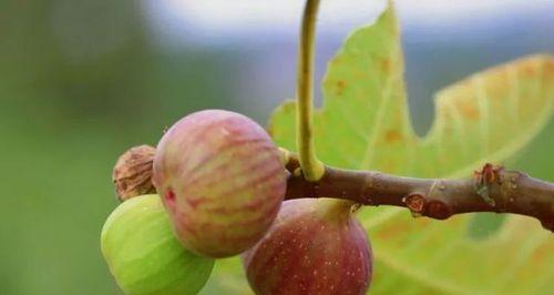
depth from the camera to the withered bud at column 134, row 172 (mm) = 589
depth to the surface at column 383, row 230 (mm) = 731
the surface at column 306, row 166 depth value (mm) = 568
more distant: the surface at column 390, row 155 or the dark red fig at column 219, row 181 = surface at column 390, row 155
